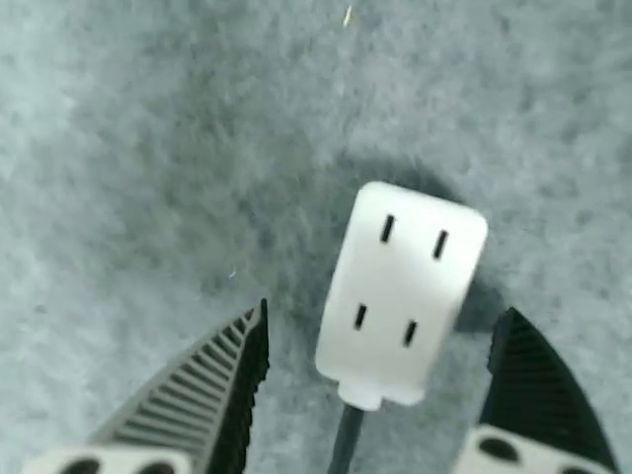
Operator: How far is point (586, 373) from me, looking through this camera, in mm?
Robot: Maybe 122 mm.
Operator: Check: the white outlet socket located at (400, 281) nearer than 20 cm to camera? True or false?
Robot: true
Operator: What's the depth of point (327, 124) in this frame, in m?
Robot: Around 0.122 m.
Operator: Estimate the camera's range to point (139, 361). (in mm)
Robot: Looks like 147 mm.
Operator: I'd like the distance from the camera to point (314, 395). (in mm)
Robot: 138 mm from the camera.
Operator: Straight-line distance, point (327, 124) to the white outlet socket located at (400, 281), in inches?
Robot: I get 1.9 in.
